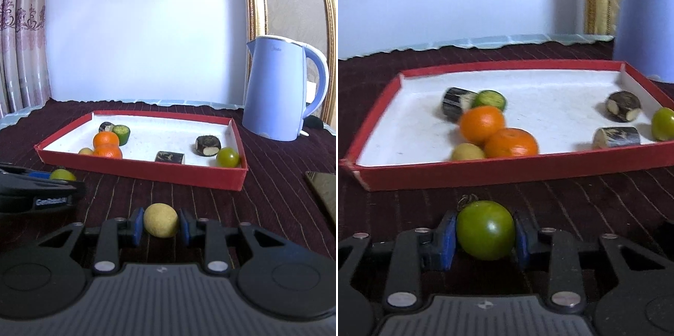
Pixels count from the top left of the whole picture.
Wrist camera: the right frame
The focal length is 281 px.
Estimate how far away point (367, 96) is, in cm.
38.3
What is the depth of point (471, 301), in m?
0.06
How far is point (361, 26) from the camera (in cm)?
82.0
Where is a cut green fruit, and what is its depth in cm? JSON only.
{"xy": [489, 99], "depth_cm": 27.7}
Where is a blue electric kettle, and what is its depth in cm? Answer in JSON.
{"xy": [659, 13], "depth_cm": 34.0}
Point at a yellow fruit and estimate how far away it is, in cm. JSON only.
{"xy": [467, 152], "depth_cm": 21.7}
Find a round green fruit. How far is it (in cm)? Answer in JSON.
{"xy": [485, 230], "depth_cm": 12.9}
